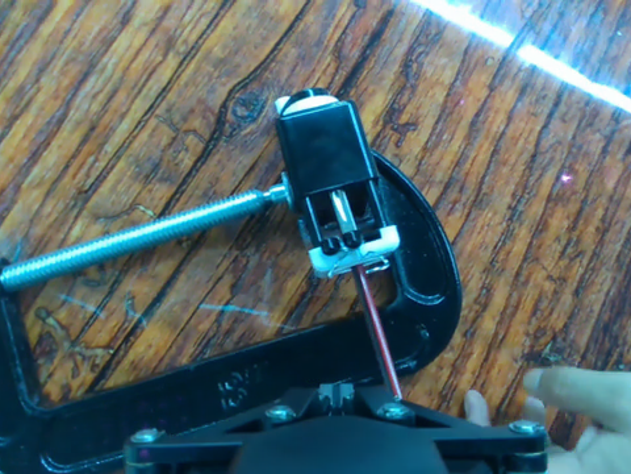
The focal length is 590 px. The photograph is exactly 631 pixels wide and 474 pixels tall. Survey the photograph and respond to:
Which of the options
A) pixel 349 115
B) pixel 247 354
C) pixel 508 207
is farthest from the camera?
pixel 508 207

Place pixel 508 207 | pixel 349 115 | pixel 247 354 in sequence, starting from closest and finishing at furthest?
pixel 349 115 → pixel 247 354 → pixel 508 207

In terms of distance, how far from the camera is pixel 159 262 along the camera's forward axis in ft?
1.228

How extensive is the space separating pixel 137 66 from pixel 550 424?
0.345 meters

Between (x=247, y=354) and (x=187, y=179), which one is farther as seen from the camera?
(x=187, y=179)

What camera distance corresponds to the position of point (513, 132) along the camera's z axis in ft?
1.261

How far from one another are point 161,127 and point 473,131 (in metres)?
0.202

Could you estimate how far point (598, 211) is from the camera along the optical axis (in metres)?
0.379

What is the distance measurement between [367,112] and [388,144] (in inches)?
0.98

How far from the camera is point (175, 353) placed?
0.369m

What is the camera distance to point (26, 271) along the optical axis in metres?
0.356

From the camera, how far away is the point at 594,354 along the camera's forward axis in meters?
0.368

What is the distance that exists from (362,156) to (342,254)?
0.052 meters

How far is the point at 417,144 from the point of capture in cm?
38.3

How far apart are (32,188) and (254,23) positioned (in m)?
0.175

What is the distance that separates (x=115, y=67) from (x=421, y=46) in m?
0.199

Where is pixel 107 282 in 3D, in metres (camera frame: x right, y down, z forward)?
(-0.127, 0.028, 0.373)

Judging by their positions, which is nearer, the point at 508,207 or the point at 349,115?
the point at 349,115

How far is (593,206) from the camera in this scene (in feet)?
1.243

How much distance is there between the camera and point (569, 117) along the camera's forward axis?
38.5 centimetres

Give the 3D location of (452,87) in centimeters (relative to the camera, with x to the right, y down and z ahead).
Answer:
(9.1, -9.9, 38.8)

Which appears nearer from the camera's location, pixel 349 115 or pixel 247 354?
pixel 349 115

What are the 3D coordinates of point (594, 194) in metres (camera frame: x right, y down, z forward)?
(0.183, -0.028, 0.380)
